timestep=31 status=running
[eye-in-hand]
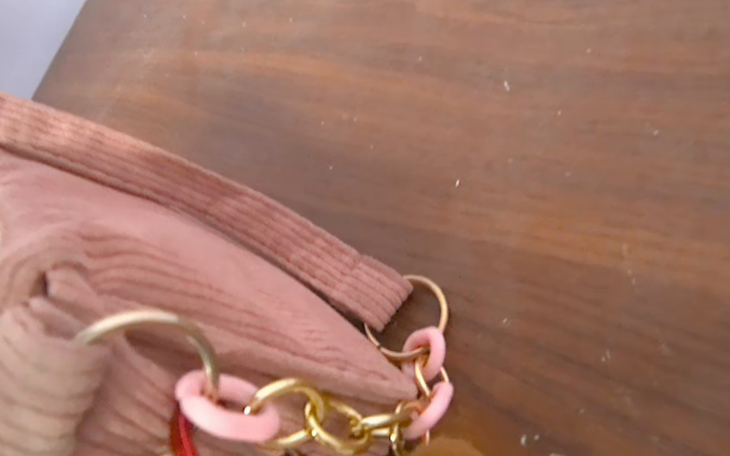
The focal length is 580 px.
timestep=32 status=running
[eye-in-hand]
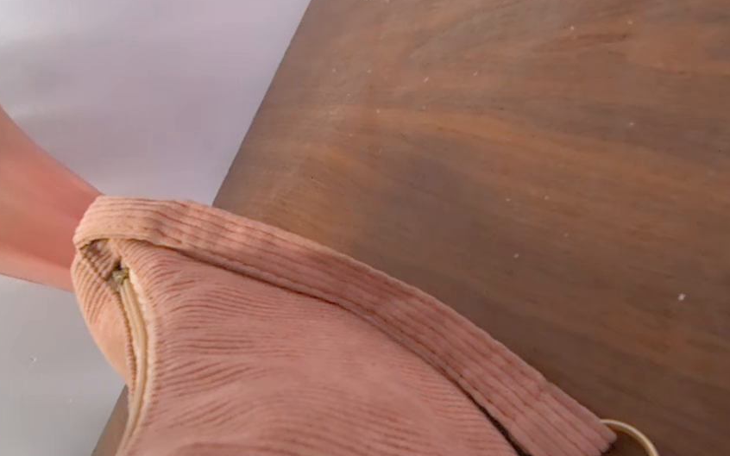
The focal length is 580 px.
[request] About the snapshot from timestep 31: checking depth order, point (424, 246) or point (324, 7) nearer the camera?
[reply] point (424, 246)
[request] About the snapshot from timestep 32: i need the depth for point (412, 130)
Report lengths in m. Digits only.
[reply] 0.363
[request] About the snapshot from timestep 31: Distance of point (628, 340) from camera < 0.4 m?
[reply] Yes.
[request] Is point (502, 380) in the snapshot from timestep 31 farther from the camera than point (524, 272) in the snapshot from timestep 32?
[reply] No.
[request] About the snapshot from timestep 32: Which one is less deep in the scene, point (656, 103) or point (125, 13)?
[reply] point (656, 103)
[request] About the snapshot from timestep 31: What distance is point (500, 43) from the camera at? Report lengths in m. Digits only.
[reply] 0.259
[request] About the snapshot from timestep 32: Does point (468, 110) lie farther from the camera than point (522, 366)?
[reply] Yes.
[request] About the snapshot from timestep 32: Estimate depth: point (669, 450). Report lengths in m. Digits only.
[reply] 0.161
